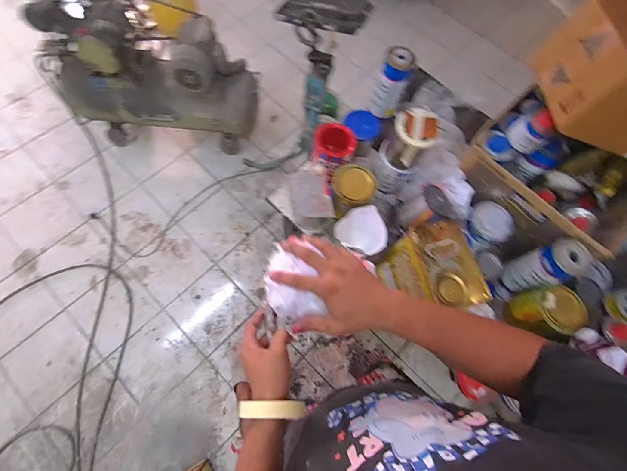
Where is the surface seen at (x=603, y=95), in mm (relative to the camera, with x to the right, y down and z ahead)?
(581, -280, 611)

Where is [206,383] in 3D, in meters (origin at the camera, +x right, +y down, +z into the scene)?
(-0.468, 0.649, 1.339)

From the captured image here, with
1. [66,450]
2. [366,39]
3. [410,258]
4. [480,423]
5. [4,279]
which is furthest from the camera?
[366,39]

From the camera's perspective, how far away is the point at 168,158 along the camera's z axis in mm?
1701

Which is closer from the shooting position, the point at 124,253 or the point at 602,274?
the point at 602,274

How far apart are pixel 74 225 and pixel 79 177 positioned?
0.934 feet

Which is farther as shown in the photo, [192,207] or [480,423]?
[192,207]

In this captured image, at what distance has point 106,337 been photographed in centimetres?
139.0

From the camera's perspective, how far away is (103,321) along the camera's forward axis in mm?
1405

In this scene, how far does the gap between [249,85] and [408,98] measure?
0.804 metres

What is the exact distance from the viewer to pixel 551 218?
0.692m

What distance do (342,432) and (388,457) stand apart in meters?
0.090

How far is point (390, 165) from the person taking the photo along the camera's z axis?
30.85 inches

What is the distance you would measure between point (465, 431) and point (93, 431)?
1.542 m

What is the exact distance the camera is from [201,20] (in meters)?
1.222

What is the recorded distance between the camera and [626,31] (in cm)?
54.3

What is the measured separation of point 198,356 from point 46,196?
117.9 centimetres

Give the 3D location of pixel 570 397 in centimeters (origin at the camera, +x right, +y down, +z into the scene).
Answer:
(26.6, 16.8, 31.7)

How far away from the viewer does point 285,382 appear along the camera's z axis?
0.406 metres

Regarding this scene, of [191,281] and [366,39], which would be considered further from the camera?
[366,39]

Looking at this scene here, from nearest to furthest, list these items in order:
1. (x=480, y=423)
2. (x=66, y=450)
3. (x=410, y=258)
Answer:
(x=480, y=423), (x=410, y=258), (x=66, y=450)

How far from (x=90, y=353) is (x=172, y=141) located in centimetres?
113.9

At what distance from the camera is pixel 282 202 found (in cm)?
86.7
